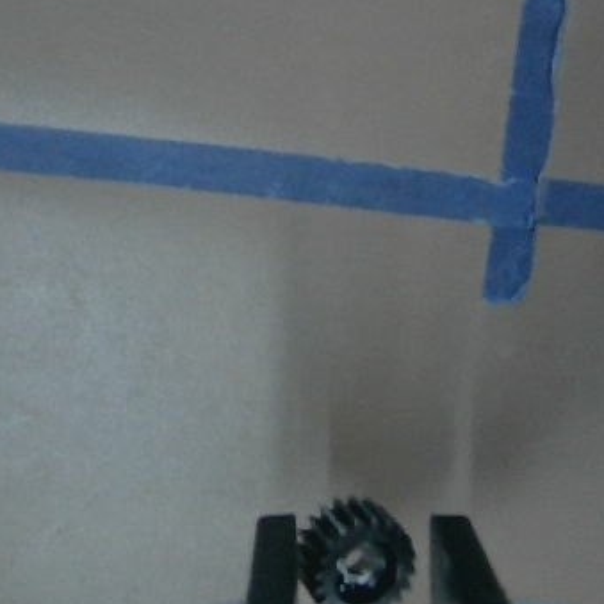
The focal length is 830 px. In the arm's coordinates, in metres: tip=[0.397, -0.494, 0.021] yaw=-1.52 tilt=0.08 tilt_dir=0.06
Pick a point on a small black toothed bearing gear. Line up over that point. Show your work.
Small black toothed bearing gear: pixel (355, 563)
Spot straight below the gripper: (359, 554)
Offset right in the image ≈ -0.001 m
Offset up in the image ≈ -0.002 m
Image right, in the arm's axes = (cos(yaw), sin(yaw)) = (cos(-1.52), sin(-1.52)) = (0.051, -0.999)
Image up, in the arm's axes = (-sin(yaw), cos(yaw)) = (0.999, 0.051)
Move = offset right · image right + offset up · image up = -0.001 · (0.051, -0.999) + (-0.002) · (0.999, 0.051) = (-0.002, 0.001) m
Goal = tip + move = (0.397, -0.494) + (-0.002, 0.001) = (0.395, -0.493) m
Distance to move = √((-0.002)² + 0.001²) = 0.002 m
Already lined up (within 0.02 m)? 0.002 < 0.02, so yes
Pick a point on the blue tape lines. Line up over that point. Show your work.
Blue tape lines: pixel (521, 198)
Spot straight below the gripper: (359, 554)
Offset right in the image ≈ 0.037 m
Offset up in the image ≈ 0.071 m
Image right, in the arm's axes = (cos(yaw), sin(yaw)) = (cos(-1.52), sin(-1.52)) = (0.051, -0.999)
Image up, in the arm's axes = (-sin(yaw), cos(yaw)) = (0.999, 0.051)
Move = offset right · image right + offset up · image up = 0.037 · (0.051, -0.999) + 0.071 · (0.999, 0.051) = (0.073, -0.033) m
Goal = tip + move = (0.397, -0.494) + (0.073, -0.033) = (0.470, -0.527) m
Distance to move = √(0.073² + (-0.033)²) = 0.080 m
Already lined up (within 0.02 m)? 0.080 ≥ 0.02, so no
